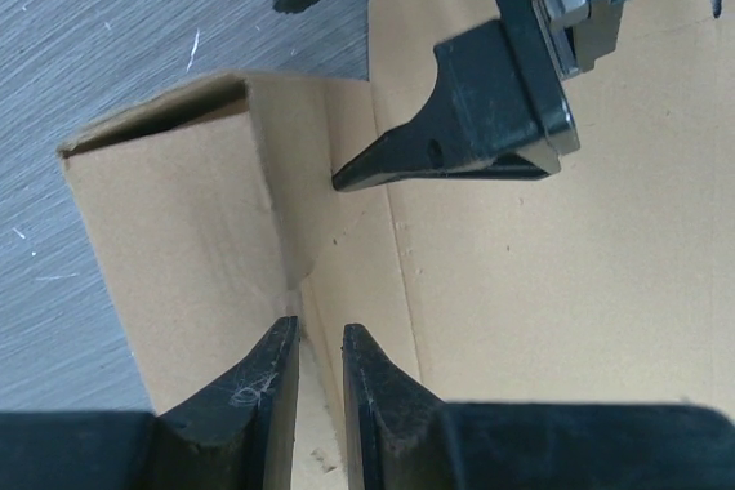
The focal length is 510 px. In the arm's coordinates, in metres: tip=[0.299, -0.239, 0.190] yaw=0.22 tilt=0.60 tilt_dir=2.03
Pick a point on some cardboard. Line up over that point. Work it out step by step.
Cardboard: pixel (578, 284)
Spot straight below the gripper: (363, 209)
Error right in the picture ≈ 0.134 m
Error up in the picture ≈ -0.040 m
Picture right, in the arm's axes = (cos(yaw), sin(yaw)) = (cos(0.22), sin(0.22)) = (0.976, 0.218)
Picture up, in the arm's axes = (-sin(yaw), cos(yaw)) = (-0.218, 0.976)
Move = error right × picture right + error up × picture up = 0.134 × (0.976, 0.218) + (-0.040) × (-0.218, 0.976) = (0.140, -0.010) m
Goal = tip + move = (0.299, -0.239) + (0.140, -0.010) = (0.439, -0.249) m
Length of the move = √(0.140² + (-0.010)²) = 0.140 m
Already lined up (within 0.02 m)? 0.140 ≥ 0.02, so no
